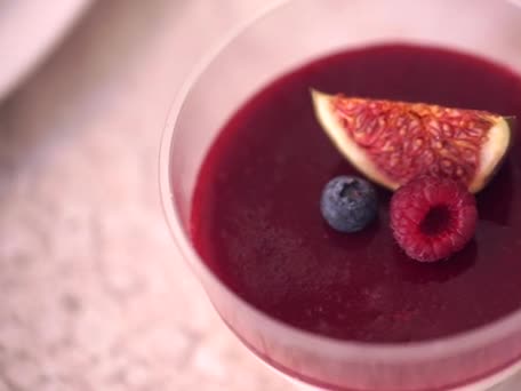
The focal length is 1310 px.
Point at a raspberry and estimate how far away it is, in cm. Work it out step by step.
Pixel: (432, 217)
Edge pixels: (391, 228), (475, 208)
Span in the image = sqrt((475 - 391)^2 + (228 - 208)^2) = 86 px
Real span ≈ 1.7 cm
Depth = focal length * real span / span in the image = 1310 * 1.7 / 86 = 25.9 cm
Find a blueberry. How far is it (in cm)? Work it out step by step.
Pixel: (349, 204)
Edge pixels: (323, 192), (375, 215)
Span in the image = sqrt((375 - 323)^2 + (215 - 192)^2) = 57 px
Real span ≈ 1.2 cm
Depth = focal length * real span / span in the image = 1310 * 1.2 / 57 = 27.6 cm
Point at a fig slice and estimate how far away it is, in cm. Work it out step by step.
Pixel: (414, 140)
Edge pixels: (318, 119), (505, 153)
Span in the image = sqrt((505 - 318)^2 + (153 - 119)^2) = 190 px
Real span ≈ 4.2 cm
Depth = focal length * real span / span in the image = 1310 * 4.2 / 190 = 29.0 cm
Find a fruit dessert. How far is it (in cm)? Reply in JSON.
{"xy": [395, 194], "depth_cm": 26.6}
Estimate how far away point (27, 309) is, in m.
0.304
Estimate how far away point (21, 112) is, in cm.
33.6
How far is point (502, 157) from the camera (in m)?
0.277
